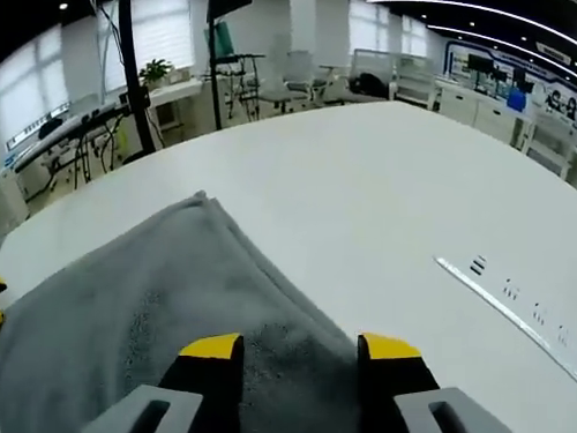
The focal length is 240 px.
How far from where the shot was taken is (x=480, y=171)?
314 millimetres

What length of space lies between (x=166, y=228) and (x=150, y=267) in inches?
2.13

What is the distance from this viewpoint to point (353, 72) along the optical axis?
2.194m

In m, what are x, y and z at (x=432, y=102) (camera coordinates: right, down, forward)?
(1.403, -1.148, 1.917)

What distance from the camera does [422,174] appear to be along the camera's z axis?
0.297m

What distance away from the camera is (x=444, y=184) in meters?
0.277

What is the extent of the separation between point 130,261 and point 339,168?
266mm

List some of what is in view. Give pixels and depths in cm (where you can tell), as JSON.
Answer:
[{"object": "clear ruler-like strip", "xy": [517, 322]}, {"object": "towel", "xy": [130, 305], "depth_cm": 14.9}]

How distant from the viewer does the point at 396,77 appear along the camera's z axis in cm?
206.5

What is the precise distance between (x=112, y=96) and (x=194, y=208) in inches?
175.39

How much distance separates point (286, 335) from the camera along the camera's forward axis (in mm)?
135

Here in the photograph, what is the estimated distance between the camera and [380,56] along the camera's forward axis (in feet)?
6.717

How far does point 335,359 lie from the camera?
0.395 ft

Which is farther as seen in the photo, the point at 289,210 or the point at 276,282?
the point at 289,210

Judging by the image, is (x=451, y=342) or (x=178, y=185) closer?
(x=451, y=342)

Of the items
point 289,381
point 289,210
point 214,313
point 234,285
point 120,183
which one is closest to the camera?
point 289,381

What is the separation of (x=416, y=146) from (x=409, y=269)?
296 mm

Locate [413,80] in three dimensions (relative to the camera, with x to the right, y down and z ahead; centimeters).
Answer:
(125.5, -140.2, 196.4)
